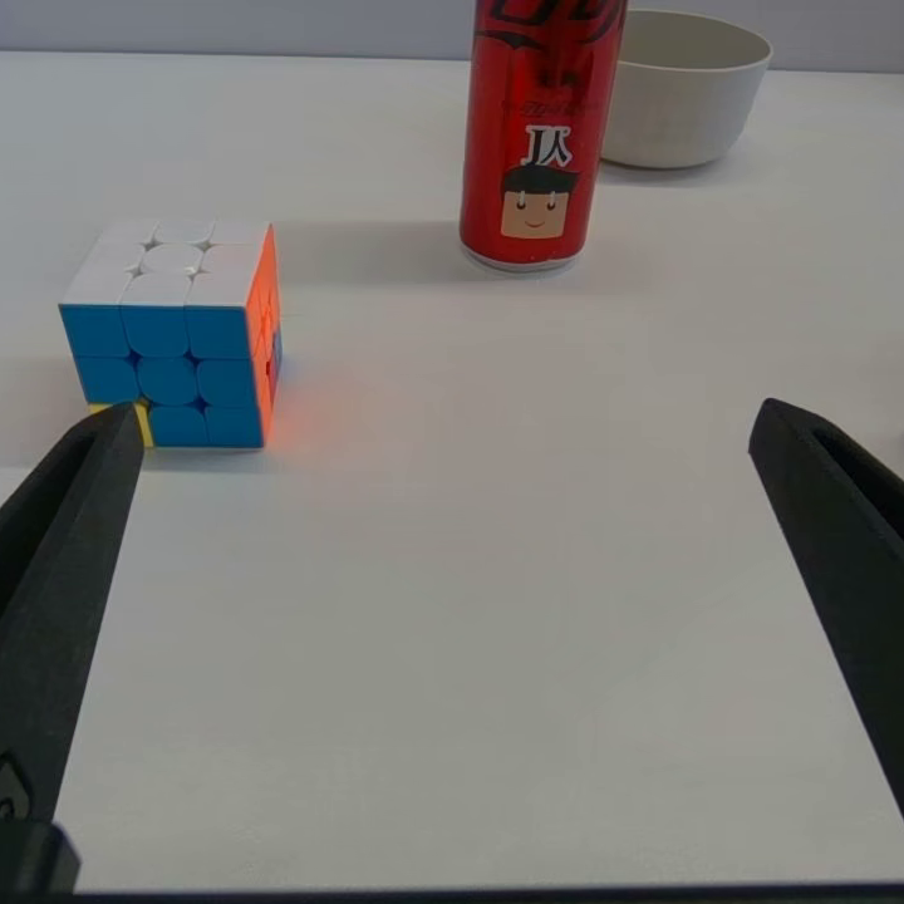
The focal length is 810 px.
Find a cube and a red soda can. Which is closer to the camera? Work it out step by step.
Cube: pixel (168, 305), depth ~ 23.5 cm
Red soda can: pixel (543, 39), depth ~ 29.5 cm
Comparison: 23.5 < 29.5
Closer to the camera: cube
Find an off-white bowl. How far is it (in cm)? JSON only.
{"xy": [671, 45], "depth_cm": 47.6}
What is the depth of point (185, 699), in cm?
20.1
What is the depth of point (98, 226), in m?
0.387
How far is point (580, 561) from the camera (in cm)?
23.5
